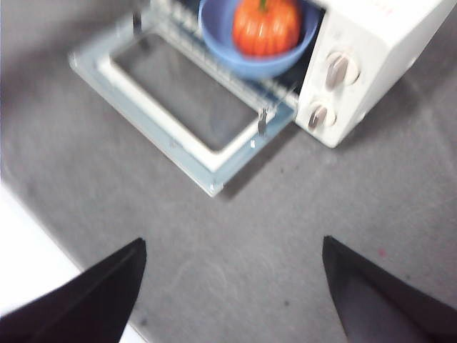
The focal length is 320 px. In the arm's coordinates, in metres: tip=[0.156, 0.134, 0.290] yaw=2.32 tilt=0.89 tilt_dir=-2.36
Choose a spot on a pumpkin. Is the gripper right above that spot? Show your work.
Pumpkin: pixel (265, 26)
Spot straight below the gripper: (243, 317)
Gap right in the image: about 0.029 m
Gap up in the image: about 0.278 m
Image right, in the arm's axes = (cos(yaw), sin(yaw)) = (cos(2.32), sin(2.32)) = (-0.681, 0.732)
Image up, in the arm's axes = (-sin(yaw), cos(yaw)) = (-0.732, -0.681)
Move = gap right * image right + gap up * image up = 0.029 * (-0.681, 0.732) + 0.278 * (-0.732, -0.681) = (-0.223, -0.168) m
Target = tip + move = (0.156, 0.134) + (-0.223, -0.168) = (-0.067, -0.034) m
Distance to move = sqrt((-0.223)^2 + (-0.168)^2) = 0.279 m
Lined up (within 0.02 m)? 0.279 >= 0.02, so no
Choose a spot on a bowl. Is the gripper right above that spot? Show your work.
Bowl: pixel (249, 68)
Spot straight below the gripper: (243, 317)
Gap right in the image: about 0.011 m
Gap up in the image: about 0.244 m
Image right, in the arm's axes = (cos(yaw), sin(yaw)) = (cos(2.32), sin(2.32)) = (-0.681, 0.732)
Image up, in the arm's axes = (-sin(yaw), cos(yaw)) = (-0.732, -0.681)
Move = gap right * image right + gap up * image up = 0.011 * (-0.681, 0.732) + 0.244 * (-0.732, -0.681) = (-0.186, -0.158) m
Target = tip + move = (0.156, 0.134) + (-0.186, -0.158) = (-0.030, -0.024) m
Distance to move = sqrt((-0.186)^2 + (-0.158)^2) = 0.244 m
Lined up (within 0.02 m)? 0.244 >= 0.02, so no
